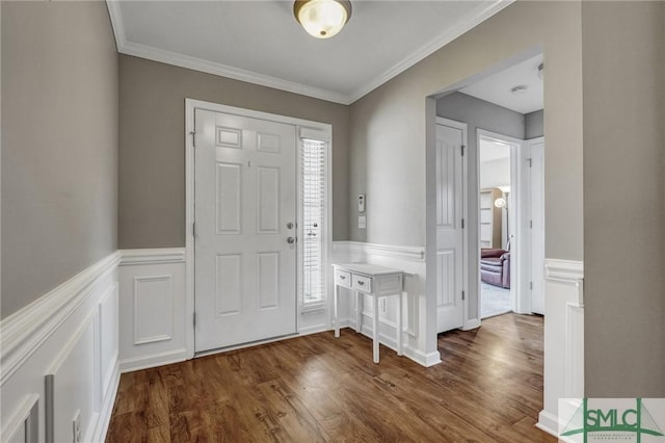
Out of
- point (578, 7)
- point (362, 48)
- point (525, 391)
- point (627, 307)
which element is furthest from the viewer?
point (362, 48)

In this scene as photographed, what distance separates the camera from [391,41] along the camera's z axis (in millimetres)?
2312

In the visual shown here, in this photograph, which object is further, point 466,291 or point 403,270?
point 466,291

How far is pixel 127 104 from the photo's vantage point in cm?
233

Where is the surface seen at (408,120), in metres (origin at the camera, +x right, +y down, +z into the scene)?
(0.64, -0.85, 2.59)

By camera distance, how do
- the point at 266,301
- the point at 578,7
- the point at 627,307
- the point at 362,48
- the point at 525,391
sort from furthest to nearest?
1. the point at 266,301
2. the point at 362,48
3. the point at 525,391
4. the point at 578,7
5. the point at 627,307

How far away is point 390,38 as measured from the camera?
229 cm

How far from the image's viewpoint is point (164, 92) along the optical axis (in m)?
2.47

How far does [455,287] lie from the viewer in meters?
3.17

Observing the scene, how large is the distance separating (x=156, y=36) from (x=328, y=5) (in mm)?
1329

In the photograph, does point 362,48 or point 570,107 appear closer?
point 570,107

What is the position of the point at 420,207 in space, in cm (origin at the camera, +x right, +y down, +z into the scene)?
(71, -11, 248)

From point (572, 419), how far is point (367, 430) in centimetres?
104

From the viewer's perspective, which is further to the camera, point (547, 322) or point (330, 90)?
point (330, 90)

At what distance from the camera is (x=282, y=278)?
9.67ft

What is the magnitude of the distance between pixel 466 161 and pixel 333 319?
7.09 ft

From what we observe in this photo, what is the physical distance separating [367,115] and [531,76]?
1.51 m

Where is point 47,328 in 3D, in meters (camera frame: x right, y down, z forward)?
(-0.76, 0.28, 0.82)

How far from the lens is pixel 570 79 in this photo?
1544mm

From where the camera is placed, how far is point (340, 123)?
10.9 ft

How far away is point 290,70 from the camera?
2736 millimetres

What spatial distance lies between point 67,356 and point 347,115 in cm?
304

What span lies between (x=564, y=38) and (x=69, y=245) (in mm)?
2386
